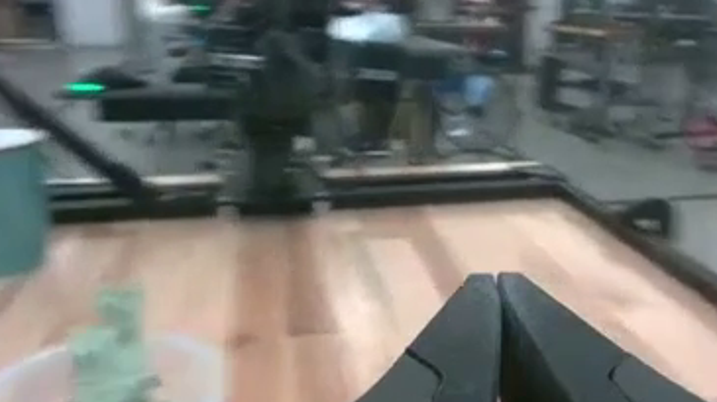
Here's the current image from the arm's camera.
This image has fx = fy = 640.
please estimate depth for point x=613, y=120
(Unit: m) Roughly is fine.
3.7

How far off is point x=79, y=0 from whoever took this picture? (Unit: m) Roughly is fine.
3.5

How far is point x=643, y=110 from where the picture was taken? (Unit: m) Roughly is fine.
3.6

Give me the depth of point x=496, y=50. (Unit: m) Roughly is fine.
4.0

